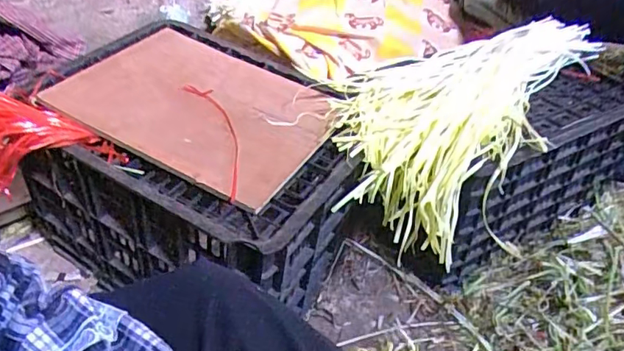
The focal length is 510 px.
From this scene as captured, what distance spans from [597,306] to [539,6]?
0.721 metres

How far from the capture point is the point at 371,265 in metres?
0.960

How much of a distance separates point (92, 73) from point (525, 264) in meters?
0.826

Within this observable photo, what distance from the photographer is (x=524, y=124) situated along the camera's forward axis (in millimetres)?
842

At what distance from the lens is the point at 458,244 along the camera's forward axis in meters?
0.846

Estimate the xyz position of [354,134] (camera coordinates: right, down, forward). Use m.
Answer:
(0.062, -0.060, 0.748)

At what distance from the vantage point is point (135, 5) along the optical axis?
1264mm

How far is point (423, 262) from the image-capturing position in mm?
921

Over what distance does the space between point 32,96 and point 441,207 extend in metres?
0.627

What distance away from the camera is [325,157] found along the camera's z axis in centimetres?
73.5

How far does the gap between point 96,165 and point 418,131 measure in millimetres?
460

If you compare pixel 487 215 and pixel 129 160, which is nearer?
pixel 129 160

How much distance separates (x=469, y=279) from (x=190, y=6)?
40.84 inches

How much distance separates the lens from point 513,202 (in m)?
0.879

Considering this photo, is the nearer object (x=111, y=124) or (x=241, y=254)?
(x=241, y=254)

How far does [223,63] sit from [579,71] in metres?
0.709

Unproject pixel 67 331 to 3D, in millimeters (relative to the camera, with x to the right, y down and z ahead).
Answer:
(-174, 111, 353)

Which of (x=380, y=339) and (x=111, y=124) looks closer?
(x=111, y=124)

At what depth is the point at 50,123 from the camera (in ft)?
2.258

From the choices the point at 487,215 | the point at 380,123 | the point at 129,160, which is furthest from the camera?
the point at 487,215

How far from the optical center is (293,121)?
75.8 centimetres

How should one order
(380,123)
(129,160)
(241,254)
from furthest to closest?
1. (380,123)
2. (129,160)
3. (241,254)

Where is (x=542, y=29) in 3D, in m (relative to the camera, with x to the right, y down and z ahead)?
(0.455, -0.289, 1.032)
